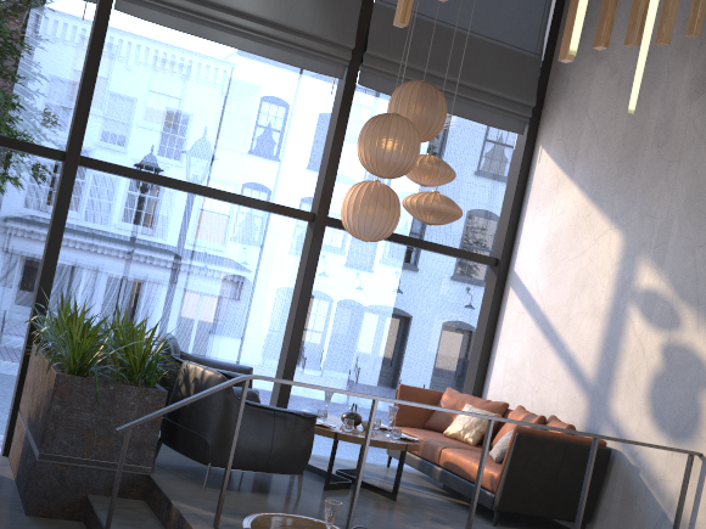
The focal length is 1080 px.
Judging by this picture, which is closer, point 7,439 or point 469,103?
point 7,439

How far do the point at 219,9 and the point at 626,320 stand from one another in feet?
13.4

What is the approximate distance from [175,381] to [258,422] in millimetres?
1333

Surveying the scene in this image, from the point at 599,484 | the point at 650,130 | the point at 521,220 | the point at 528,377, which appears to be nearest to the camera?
the point at 599,484

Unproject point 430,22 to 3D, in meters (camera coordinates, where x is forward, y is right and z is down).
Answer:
(9.55, 0.68, -2.12)

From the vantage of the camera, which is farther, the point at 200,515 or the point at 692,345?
the point at 692,345

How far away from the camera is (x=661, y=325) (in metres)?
7.62

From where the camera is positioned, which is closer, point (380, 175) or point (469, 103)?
point (380, 175)

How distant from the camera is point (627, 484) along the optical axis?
758cm

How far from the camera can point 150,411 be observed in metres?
6.99

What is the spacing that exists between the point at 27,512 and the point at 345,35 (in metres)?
4.68

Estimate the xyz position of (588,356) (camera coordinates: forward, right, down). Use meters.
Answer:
(8.39, 1.86, 0.73)

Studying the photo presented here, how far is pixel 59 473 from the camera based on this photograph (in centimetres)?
680

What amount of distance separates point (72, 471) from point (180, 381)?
2.95 ft

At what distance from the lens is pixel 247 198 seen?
9.08 meters

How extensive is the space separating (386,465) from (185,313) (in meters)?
2.23

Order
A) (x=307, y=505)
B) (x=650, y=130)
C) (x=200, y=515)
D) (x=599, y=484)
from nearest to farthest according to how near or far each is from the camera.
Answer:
(x=200, y=515) < (x=307, y=505) < (x=599, y=484) < (x=650, y=130)

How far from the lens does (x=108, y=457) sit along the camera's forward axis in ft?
22.7

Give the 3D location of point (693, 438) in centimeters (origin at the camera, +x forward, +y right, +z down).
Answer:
(704, 227, 116)

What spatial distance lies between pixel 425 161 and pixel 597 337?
1.92 m

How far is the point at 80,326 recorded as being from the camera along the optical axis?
24.1 ft

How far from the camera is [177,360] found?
8.08 metres

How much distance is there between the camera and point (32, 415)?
7525 millimetres
